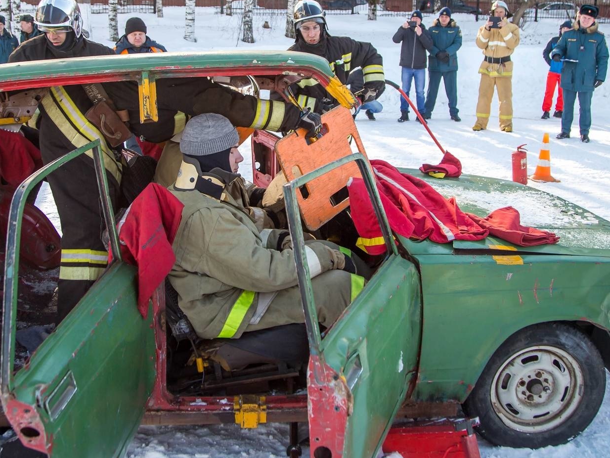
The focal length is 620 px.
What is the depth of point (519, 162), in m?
5.863
